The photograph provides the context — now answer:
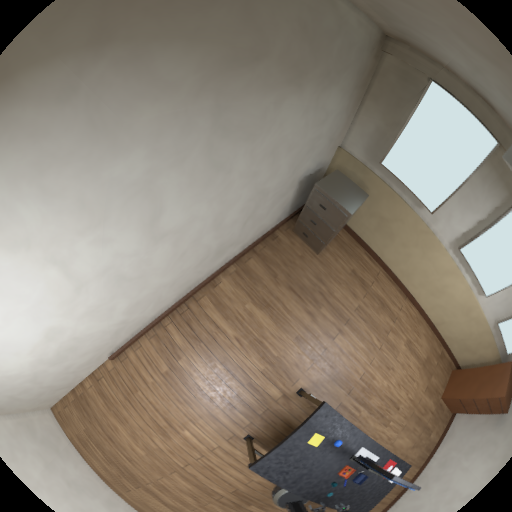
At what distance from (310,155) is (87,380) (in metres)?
4.204

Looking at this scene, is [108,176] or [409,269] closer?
[108,176]

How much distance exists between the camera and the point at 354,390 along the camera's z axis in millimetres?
2067

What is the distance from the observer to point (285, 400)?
1976mm

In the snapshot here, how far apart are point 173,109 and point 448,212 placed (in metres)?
2.983

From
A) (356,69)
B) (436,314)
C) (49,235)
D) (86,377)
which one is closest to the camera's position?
(49,235)

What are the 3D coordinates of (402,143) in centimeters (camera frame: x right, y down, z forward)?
(168.6, -129.5, 154.7)

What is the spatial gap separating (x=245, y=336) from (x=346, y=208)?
1940mm

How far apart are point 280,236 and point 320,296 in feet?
3.546

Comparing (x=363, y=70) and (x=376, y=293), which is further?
(x=376, y=293)

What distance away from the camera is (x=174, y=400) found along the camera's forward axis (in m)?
1.811

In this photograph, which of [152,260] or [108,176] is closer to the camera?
[108,176]

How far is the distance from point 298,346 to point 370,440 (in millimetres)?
1564

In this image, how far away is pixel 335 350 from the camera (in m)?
2.316

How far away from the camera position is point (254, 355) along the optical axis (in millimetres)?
2203

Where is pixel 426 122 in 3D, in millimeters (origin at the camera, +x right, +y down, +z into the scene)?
(1799, -1408, 1151)

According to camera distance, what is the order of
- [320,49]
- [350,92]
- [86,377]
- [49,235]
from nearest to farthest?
1. [49,235]
2. [320,49]
3. [350,92]
4. [86,377]

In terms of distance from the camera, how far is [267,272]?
2701 mm

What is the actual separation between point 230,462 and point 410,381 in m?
3.073

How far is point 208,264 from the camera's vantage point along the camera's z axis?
7.335 feet

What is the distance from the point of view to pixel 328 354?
228.6 centimetres

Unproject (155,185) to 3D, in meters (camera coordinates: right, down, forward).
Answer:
(-0.537, -0.377, 0.908)

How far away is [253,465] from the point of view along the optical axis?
105.1 centimetres
